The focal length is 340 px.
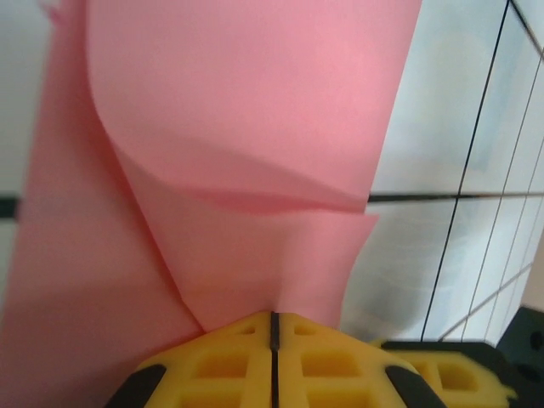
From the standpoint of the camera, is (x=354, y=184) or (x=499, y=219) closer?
(x=354, y=184)

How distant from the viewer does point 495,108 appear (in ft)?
0.630

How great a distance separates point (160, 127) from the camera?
0.061 metres

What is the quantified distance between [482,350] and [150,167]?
0.122 meters

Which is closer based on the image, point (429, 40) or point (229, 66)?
point (229, 66)

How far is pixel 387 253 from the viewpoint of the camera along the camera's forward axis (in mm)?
138

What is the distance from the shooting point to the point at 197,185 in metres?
0.069

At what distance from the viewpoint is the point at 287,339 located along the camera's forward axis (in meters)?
0.074

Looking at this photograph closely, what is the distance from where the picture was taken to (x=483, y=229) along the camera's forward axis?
237mm

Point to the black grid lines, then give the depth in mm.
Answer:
(425,197), 152 mm

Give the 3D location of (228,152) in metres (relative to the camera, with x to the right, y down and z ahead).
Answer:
(-0.009, -0.011, 0.072)

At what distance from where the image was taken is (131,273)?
2.51 inches

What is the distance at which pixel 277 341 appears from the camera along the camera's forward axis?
0.073 m

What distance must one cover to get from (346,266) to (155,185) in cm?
7.7

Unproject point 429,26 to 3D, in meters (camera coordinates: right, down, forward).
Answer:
(0.057, -0.064, 0.118)

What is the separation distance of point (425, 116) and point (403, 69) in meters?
0.028
